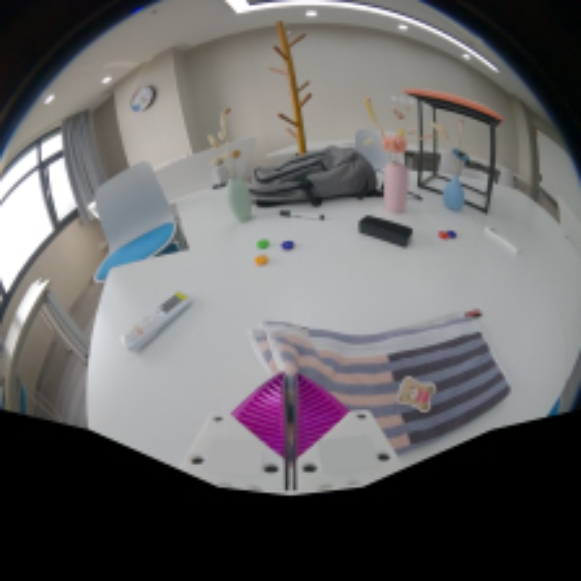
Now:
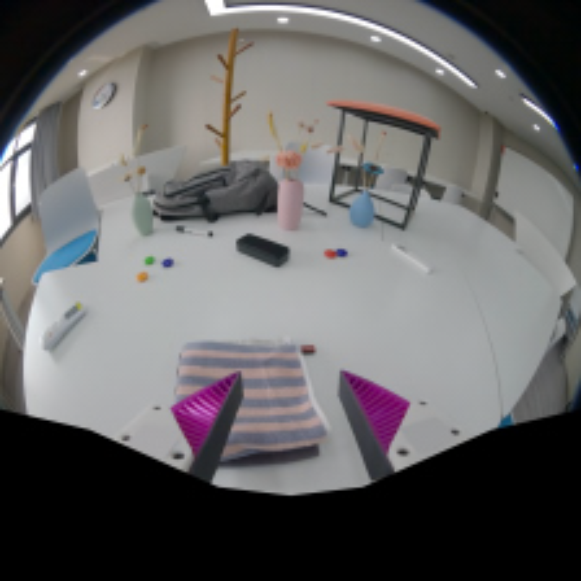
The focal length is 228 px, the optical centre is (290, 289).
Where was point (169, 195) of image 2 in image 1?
[265, 180]
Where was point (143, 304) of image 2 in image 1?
[275, 287]
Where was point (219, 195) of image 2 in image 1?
[321, 179]
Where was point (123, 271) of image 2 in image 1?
[231, 256]
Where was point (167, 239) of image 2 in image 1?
[273, 224]
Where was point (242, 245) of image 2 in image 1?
[366, 226]
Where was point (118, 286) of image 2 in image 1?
[231, 271]
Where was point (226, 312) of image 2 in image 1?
[375, 290]
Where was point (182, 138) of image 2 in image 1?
[241, 133]
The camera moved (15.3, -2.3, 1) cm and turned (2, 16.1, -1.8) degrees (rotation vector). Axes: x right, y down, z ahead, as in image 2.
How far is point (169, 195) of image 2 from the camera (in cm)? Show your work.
Same point in image 1: (265, 180)
Lens distortion: too large to triangulate
Depth by eye ≈ 66.5 cm
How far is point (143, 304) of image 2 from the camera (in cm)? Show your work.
Same point in image 1: (275, 287)
Lens distortion: too large to triangulate
Depth by eye ≈ 39.4 cm
